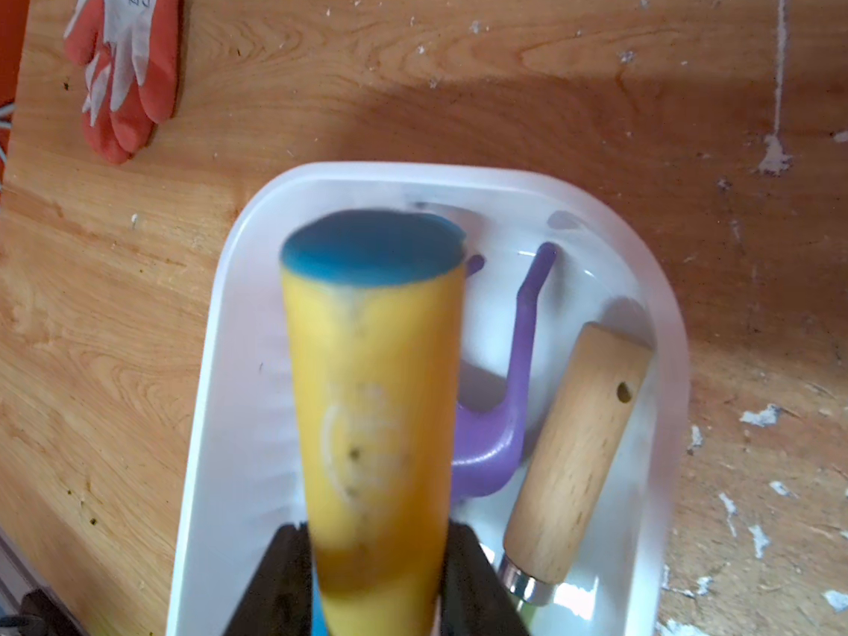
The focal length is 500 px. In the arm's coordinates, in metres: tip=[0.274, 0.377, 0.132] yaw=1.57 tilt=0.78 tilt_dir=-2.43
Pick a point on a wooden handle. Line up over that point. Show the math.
Wooden handle: at (591, 409)
Spot straight below the gripper: (533, 455)
Gap right in the picture ≈ 0.019 m
Gap up in the picture ≈ 0.016 m
Picture right, in the arm's axes = (cos(yaw), sin(yaw)) = (cos(1.57), sin(1.57)) = (0.001, 1.000)
Picture up, in the arm's axes = (-sin(yaw), cos(yaw)) = (-1.000, 0.001)
Move = gap right × picture right + gap up × picture up = 0.019 × (0.001, 1.000) + 0.016 × (-1.000, 0.001) = (-0.016, 0.019) m
Target = tip + move = (0.274, 0.377) + (-0.016, 0.019) = (0.258, 0.396) m
Distance to move = √((-0.016)² + 0.019²) = 0.025 m
Lined up before moving (within 0.02 m)? 0.025 ≥ 0.02, so no
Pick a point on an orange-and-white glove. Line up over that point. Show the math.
Orange-and-white glove: at (119, 40)
Spot straight below the gripper: (533, 455)
Gap right in the picture ≈ -0.265 m
Gap up in the picture ≈ 0.211 m
Picture right, in the arm's axes = (cos(yaw), sin(yaw)) = (cos(1.57), sin(1.57)) = (0.001, 1.000)
Picture up, in the arm's axes = (-sin(yaw), cos(yaw)) = (-1.000, 0.001)
Move = gap right × picture right + gap up × picture up = -0.265 × (0.001, 1.000) + 0.211 × (-1.000, 0.001) = (-0.211, -0.265) m
Target = tip + move = (0.274, 0.377) + (-0.211, -0.265) = (0.063, 0.112) m
Distance to move = √((-0.211)² + (-0.265)²) = 0.339 m
Lined up before moving (within 0.02 m)? 0.339 ≥ 0.02, so no
